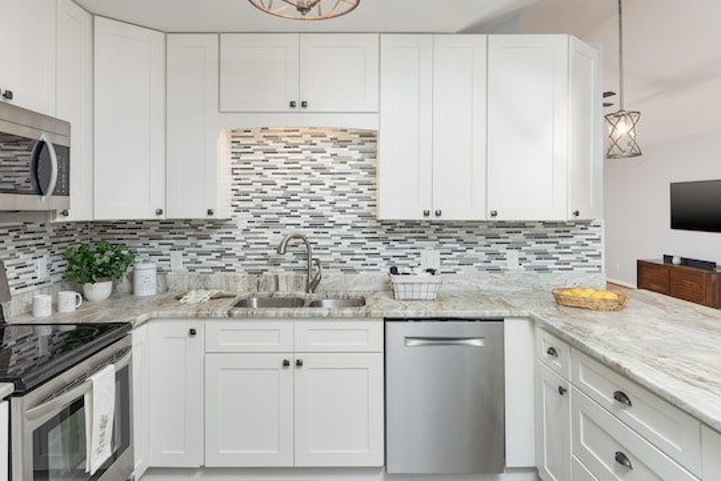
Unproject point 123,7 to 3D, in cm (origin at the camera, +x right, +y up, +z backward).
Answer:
(-123, 121, -222)

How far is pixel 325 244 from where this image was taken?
283cm

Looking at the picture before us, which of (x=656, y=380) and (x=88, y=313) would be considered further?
(x=88, y=313)

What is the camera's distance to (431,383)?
2.22m

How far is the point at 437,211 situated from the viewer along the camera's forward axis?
2.57m

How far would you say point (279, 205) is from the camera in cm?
281

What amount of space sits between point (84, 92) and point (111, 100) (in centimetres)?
13

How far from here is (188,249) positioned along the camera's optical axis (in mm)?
2789

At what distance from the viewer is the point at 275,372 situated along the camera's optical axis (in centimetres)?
222

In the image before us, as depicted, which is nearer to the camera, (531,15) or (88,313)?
(88,313)

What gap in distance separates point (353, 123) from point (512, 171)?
3.15 feet

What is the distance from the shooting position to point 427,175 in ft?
8.42

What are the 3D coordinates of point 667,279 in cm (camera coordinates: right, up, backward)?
(434, -55, -639)

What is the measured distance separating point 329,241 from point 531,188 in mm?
1255

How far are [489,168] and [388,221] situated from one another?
0.70 metres

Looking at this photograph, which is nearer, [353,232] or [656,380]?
[656,380]

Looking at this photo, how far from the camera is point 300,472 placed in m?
2.31

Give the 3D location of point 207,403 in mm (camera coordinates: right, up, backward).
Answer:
(-782, -827, -2214)

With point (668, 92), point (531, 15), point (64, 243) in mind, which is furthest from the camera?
point (668, 92)

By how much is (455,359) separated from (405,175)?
1.06 meters

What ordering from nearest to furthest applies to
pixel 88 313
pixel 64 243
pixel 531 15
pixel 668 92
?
pixel 88 313, pixel 64 243, pixel 531 15, pixel 668 92

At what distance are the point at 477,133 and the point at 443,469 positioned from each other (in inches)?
71.6

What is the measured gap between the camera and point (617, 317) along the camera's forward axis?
2070 mm
